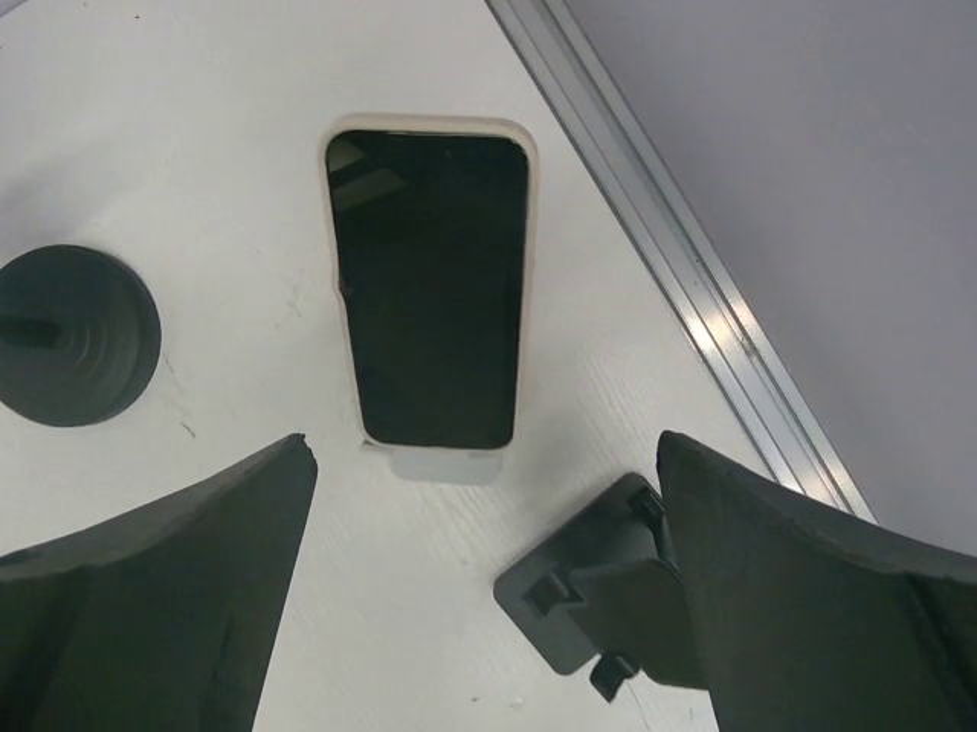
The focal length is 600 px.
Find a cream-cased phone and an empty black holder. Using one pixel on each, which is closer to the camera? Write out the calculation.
Cream-cased phone: at (428, 290), depth ≈ 23.1 cm
Empty black holder: at (588, 587), depth ≈ 27.8 cm
Comparison: 23.1 < 27.8
Closer: cream-cased phone
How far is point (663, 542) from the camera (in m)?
0.35
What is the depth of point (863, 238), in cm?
25.5
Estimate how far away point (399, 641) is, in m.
0.36
